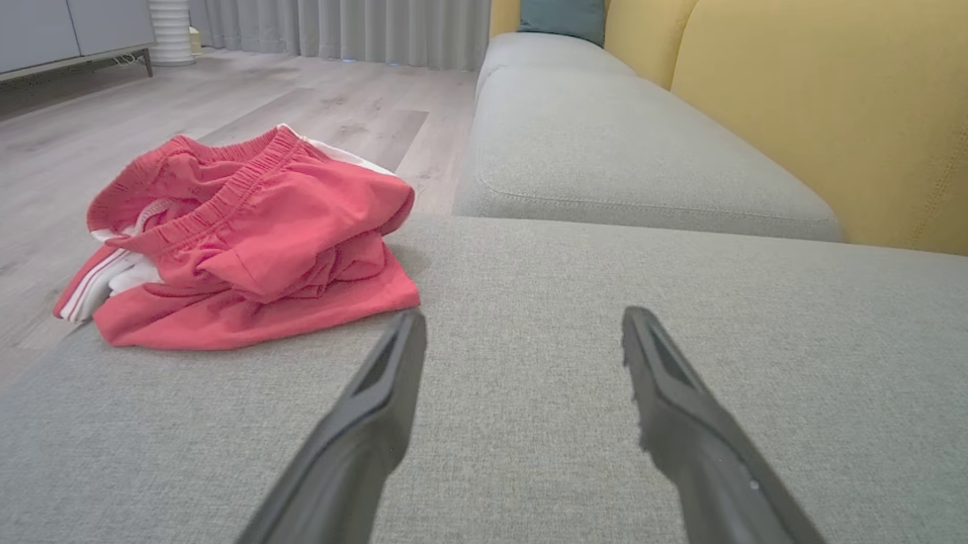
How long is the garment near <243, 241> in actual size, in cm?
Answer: roughly 22.4 centimetres
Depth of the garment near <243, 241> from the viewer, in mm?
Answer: roughly 302 millimetres
